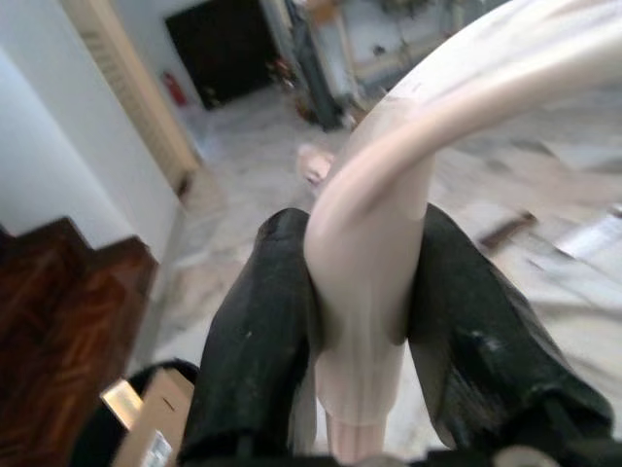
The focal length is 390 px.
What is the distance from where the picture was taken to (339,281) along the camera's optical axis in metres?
0.07

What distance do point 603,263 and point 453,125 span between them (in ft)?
3.63

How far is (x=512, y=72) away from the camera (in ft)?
0.22

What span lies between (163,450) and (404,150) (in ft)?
2.55

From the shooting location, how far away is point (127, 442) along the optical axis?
72.6 cm

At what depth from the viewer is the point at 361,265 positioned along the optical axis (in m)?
0.06

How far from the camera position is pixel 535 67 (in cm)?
6.4

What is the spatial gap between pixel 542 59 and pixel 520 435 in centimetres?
6.5

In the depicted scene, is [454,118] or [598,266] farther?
[598,266]

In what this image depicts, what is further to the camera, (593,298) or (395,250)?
(593,298)

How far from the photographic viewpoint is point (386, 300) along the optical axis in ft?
0.23

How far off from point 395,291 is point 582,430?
0.04 m

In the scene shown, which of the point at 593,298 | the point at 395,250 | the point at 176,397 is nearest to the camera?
the point at 395,250

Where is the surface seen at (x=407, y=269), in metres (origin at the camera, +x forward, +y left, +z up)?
(0.068, -0.017, -0.008)

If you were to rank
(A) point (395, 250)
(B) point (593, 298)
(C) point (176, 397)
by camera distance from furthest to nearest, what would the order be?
(B) point (593, 298) > (C) point (176, 397) > (A) point (395, 250)

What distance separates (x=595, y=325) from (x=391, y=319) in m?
0.99

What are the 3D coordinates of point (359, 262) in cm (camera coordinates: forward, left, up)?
(6.4, -0.8, -0.6)

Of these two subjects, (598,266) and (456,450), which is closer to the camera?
(456,450)

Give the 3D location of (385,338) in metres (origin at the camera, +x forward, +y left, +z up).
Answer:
(0.079, -0.015, -0.023)

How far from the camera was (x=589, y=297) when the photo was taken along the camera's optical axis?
0.89 m

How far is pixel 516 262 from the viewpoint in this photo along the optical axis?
103.2 centimetres

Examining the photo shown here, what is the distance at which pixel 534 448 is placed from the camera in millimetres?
68
